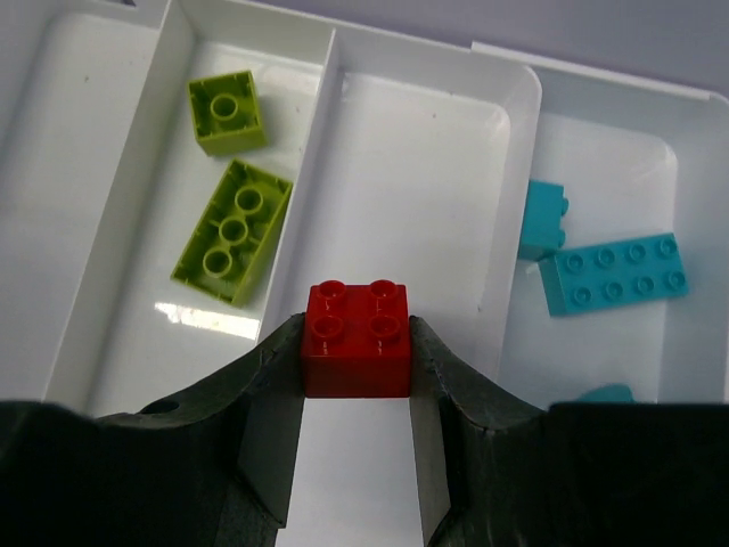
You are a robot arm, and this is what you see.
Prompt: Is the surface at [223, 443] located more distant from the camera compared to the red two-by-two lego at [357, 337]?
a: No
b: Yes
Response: a

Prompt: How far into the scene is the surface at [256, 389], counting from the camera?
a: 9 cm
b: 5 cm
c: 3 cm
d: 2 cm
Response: a

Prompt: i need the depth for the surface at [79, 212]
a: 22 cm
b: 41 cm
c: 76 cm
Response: a

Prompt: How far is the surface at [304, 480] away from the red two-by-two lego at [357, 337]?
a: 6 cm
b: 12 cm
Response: b

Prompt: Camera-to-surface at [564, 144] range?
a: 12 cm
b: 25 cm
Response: b

